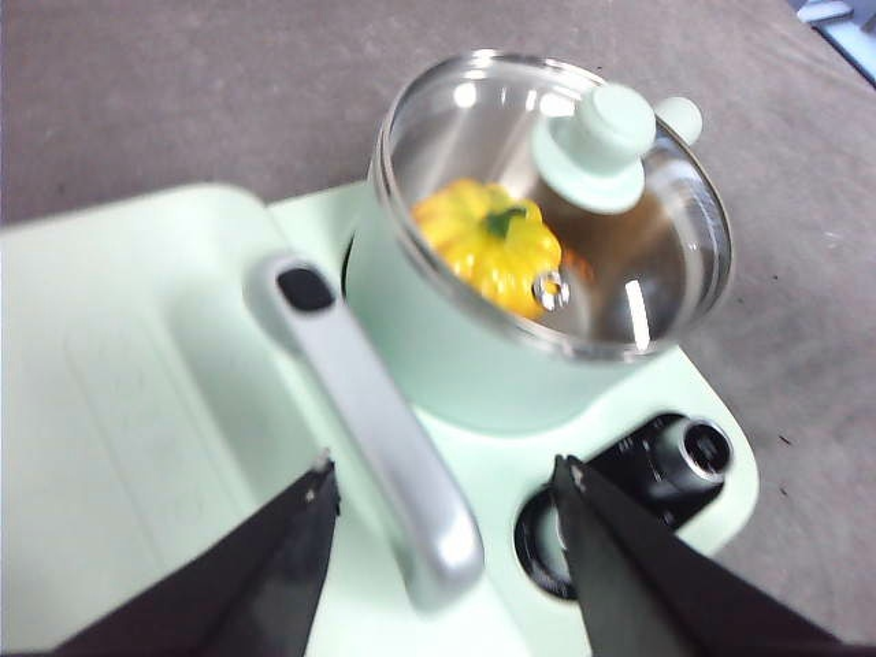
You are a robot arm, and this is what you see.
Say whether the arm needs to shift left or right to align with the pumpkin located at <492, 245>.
right
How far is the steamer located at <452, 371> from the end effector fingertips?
approx. 13.2 cm
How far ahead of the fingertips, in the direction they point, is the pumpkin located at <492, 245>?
approx. 17.2 cm
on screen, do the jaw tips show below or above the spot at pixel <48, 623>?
above
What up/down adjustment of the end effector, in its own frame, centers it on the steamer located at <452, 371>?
down 3.4 cm
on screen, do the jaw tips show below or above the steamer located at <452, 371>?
below
